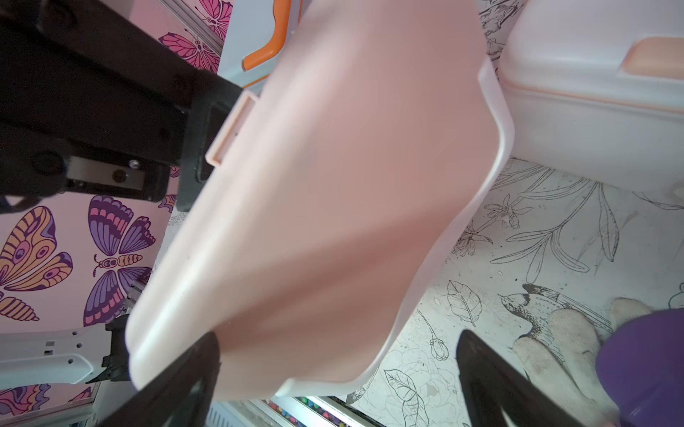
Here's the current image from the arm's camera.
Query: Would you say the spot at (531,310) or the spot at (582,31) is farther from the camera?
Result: The spot at (531,310) is the more distant one.
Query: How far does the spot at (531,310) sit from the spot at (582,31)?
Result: They're about 23.1 centimeters apart.
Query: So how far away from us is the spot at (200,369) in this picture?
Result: About 8.3 centimeters from the camera.
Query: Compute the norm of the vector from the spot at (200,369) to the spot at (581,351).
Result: About 31.1 centimeters apart.
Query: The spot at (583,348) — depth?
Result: 21.9 centimeters from the camera.
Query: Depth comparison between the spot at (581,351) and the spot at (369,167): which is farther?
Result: It would be the spot at (581,351).
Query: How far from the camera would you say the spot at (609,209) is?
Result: That's 24.3 centimeters.
